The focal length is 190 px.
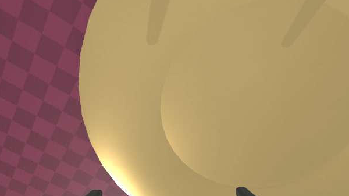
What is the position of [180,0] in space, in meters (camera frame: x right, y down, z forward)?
(0.003, -0.057, 0.111)

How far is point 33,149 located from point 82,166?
0.05 meters

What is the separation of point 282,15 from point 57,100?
0.17 meters

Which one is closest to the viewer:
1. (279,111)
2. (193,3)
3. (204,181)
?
(193,3)

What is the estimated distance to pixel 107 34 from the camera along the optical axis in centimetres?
11.6

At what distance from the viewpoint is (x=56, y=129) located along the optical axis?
163mm

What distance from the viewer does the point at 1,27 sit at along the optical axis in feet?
0.43

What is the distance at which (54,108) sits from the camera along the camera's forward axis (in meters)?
0.15

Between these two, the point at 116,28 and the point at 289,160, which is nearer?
the point at 116,28

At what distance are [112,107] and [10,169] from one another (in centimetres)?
13.9

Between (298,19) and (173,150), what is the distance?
0.13 meters

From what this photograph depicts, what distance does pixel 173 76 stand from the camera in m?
0.14

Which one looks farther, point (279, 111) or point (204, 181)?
point (204, 181)

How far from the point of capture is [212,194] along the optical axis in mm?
172

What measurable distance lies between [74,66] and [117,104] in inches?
1.74

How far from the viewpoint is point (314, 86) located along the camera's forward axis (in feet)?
0.44

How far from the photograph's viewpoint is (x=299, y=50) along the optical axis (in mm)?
125

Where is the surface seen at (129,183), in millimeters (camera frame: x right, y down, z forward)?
(-39, 74, 163)

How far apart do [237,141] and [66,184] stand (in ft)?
0.56

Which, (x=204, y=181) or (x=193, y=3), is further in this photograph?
(x=204, y=181)

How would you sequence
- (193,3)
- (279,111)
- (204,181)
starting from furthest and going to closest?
1. (204,181)
2. (279,111)
3. (193,3)

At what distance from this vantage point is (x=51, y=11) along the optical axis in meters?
0.13

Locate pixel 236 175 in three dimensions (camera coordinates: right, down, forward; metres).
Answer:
(0.055, 0.069, 0.167)
